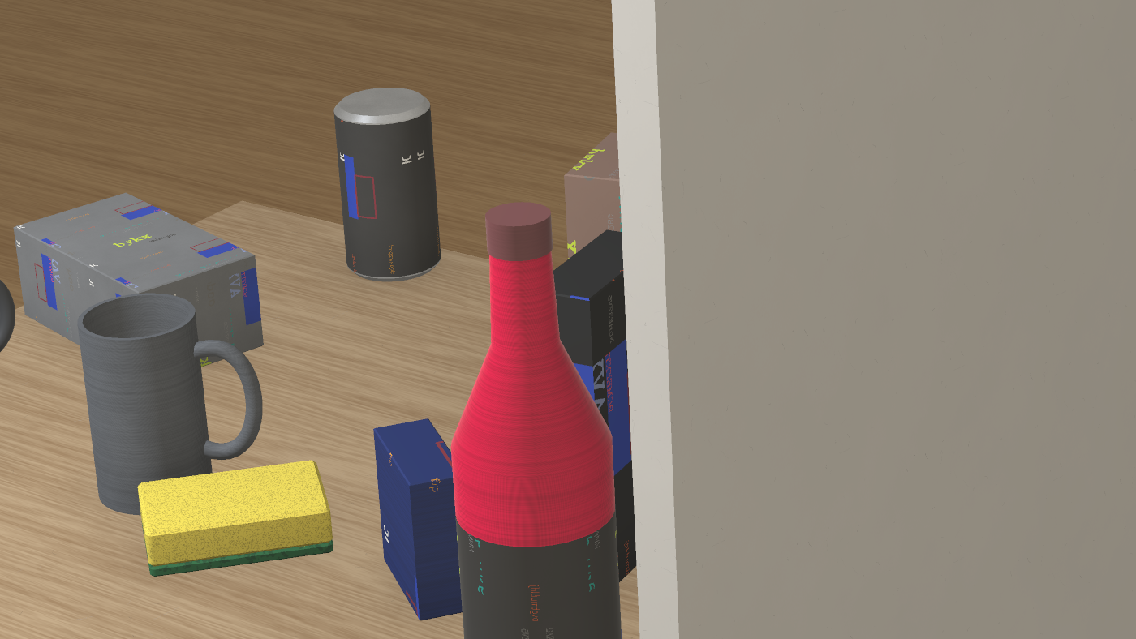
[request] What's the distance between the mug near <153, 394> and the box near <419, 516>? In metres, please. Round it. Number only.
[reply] 0.2
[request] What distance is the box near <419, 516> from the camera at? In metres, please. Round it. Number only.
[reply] 1.6
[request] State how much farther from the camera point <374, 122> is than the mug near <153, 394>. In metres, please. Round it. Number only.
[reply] 0.3
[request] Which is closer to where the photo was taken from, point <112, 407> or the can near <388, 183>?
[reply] point <112, 407>
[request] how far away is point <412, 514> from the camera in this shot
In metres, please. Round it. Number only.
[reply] 1.6
